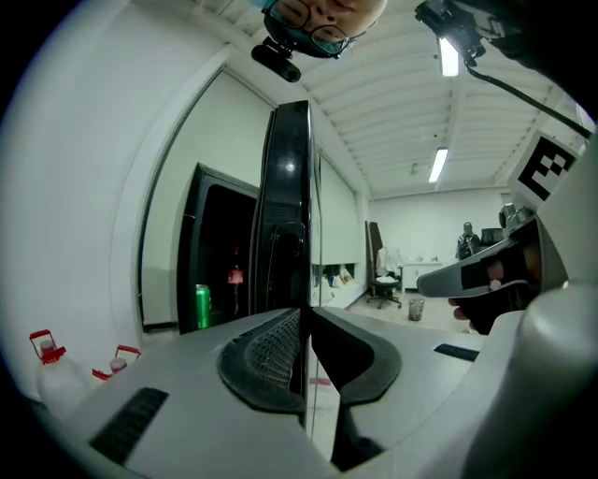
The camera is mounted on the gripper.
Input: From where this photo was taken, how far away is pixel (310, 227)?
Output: Approx. 11.4 cm.
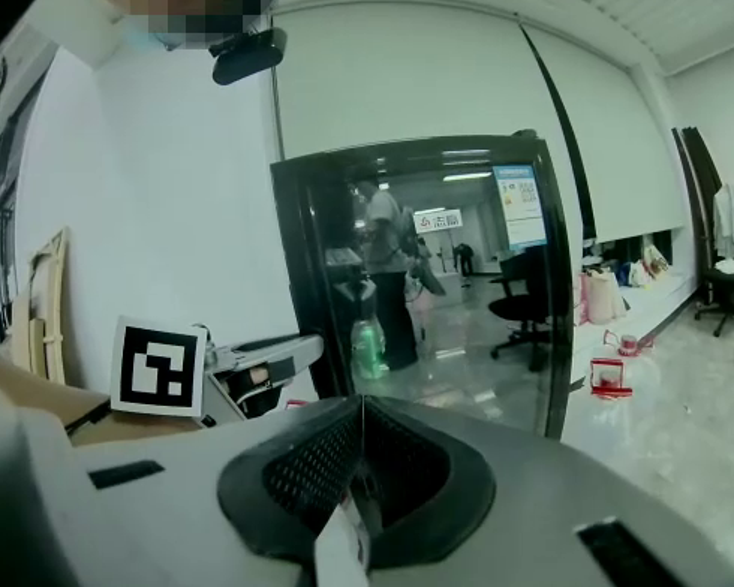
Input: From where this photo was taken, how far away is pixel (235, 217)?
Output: Approx. 78.4 cm.
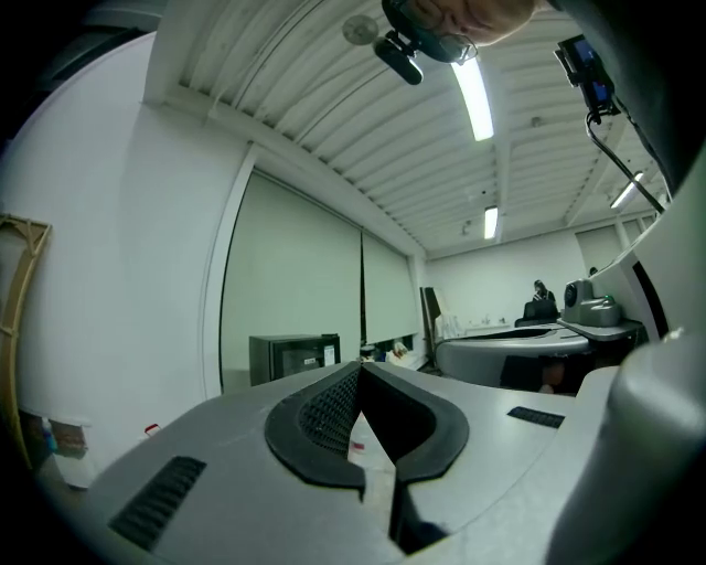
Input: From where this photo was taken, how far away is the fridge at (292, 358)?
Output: Approx. 69.6 cm.
